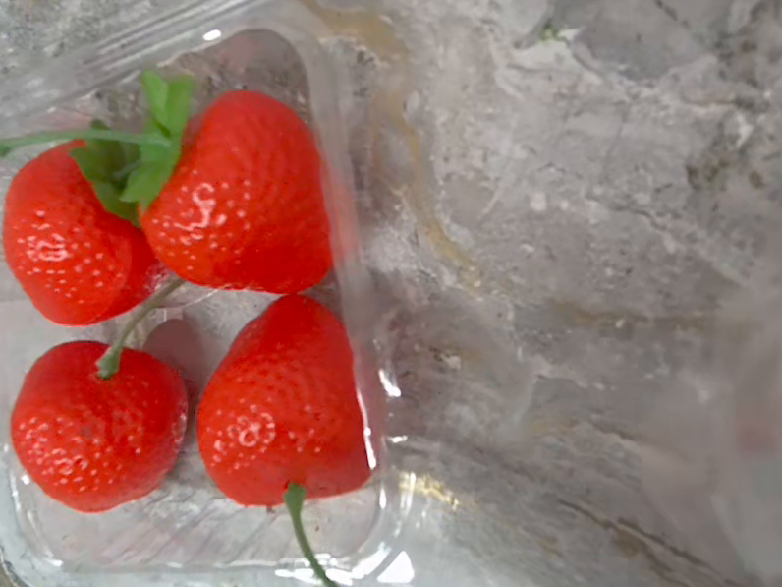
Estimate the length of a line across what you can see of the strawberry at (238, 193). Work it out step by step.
Actual size ≈ 3.5 cm
Opposite edges: (180, 159), (332, 250)
Apparent size = √((332 - 180)² + (250 - 159)²) = 177 px
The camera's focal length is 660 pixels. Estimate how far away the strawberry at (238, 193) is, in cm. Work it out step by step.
Distance = focal length · actual size / apparent size = 660 · 3.5 / 177 = 13.1 cm
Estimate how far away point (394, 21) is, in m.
0.142
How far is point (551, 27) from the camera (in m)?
0.129
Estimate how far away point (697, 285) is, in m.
0.124
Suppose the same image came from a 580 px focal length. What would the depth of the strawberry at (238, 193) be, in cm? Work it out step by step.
Distance = focal length · actual size / apparent size = 580 · 3.5 / 177 = 11.5 cm
